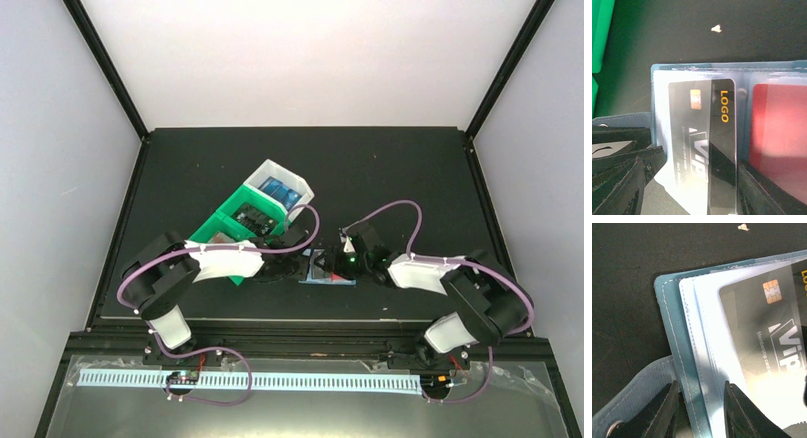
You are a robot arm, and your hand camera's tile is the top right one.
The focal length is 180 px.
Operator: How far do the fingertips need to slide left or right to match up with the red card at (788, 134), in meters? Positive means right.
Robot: +0.039
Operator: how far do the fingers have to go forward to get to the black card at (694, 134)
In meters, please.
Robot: 0.013
